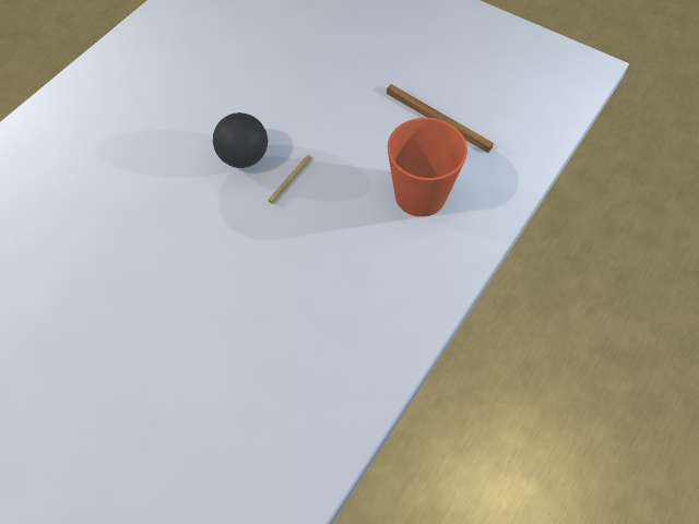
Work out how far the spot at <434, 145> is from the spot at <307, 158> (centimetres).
16.0
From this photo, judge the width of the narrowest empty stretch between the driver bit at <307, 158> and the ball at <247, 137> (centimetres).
3.9
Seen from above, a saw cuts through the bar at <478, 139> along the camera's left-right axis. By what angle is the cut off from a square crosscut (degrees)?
50
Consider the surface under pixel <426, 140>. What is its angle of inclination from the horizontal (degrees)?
81
